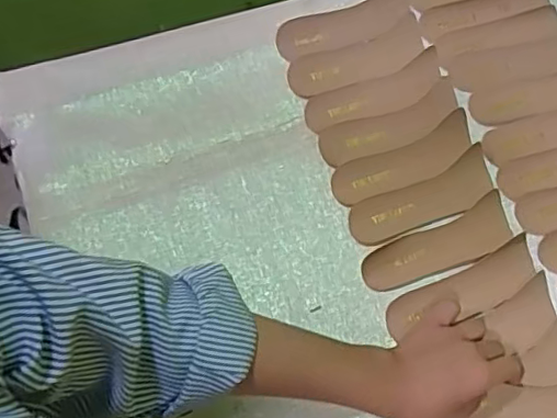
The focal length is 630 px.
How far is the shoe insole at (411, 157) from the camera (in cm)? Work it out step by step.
Endpoints: (334, 197), (468, 132)
Physical size: about 14.7 cm
Size in the image = sqrt((468 - 334)^2 + (197 - 132)^2) = 149 px
Distance = focal length * physical size / size in the image = 630 * 14.7 / 149 = 62.2 cm
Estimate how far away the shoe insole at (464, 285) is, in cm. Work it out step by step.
Endpoints: (388, 330), (531, 258)
Physical size: about 14.5 cm
Size in the image = sqrt((531 - 388)^2 + (330 - 258)^2) = 160 px
Distance = focal length * physical size / size in the image = 630 * 14.5 / 160 = 57.1 cm
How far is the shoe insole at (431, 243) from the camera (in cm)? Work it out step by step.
Endpoints: (366, 285), (506, 215)
Physical size: about 14.5 cm
Size in the image = sqrt((506 - 366)^2 + (285 - 215)^2) = 157 px
Distance = focal length * physical size / size in the image = 630 * 14.5 / 157 = 58.2 cm
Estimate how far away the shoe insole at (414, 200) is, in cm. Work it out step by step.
Endpoints: (352, 236), (487, 168)
Physical size: about 14.6 cm
Size in the image = sqrt((487 - 352)^2 + (236 - 168)^2) = 151 px
Distance = focal length * physical size / size in the image = 630 * 14.6 / 151 = 60.9 cm
